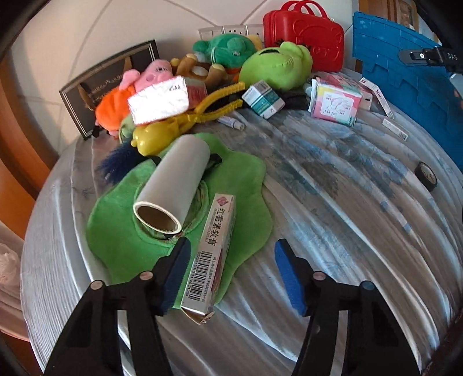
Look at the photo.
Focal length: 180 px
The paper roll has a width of 4.4 cm.
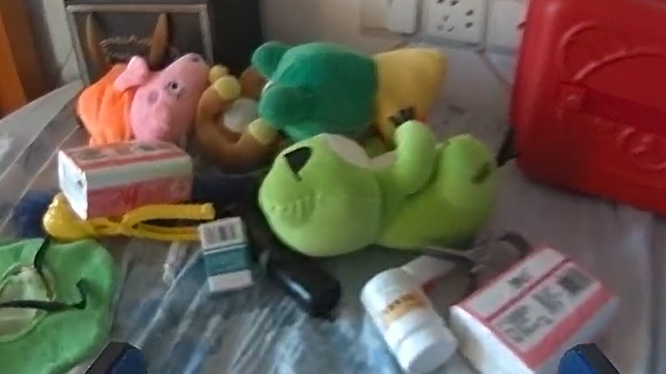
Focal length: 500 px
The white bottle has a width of 4.2 cm.
